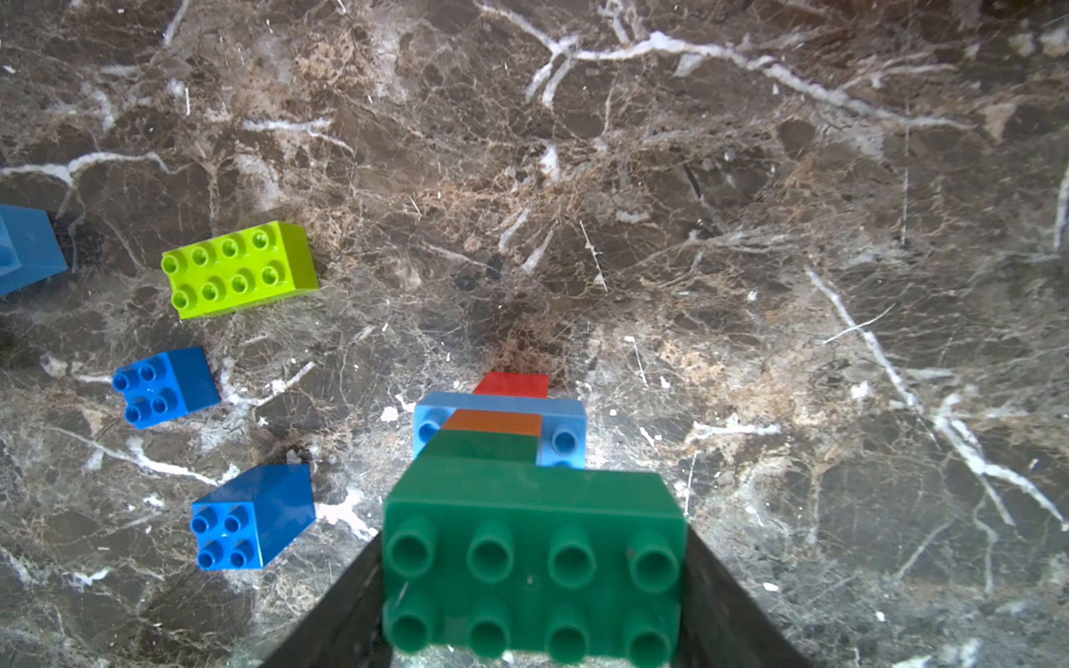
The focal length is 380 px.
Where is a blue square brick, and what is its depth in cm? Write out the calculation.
Position in the image: (250, 518)
Opposite edges: (246, 471), (258, 568)
Size in the image = sqrt((258 - 246)**2 + (568 - 471)**2) = 98 px
True size ~ 4.7 cm
Distance from the camera = focal length * true size / size in the image = 380 * 4.7 / 98 = 18.2 cm
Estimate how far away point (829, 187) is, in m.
0.175
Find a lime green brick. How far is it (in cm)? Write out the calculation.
Position in the image: (250, 268)
Opposite edges: (171, 288), (310, 251)
Size in the image = sqrt((310 - 171)**2 + (288 - 251)**2) = 144 px
True size ~ 6.8 cm
Distance from the camera = focal length * true size / size in the image = 380 * 6.8 / 144 = 17.9 cm
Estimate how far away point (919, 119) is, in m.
0.169
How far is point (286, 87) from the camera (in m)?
0.191
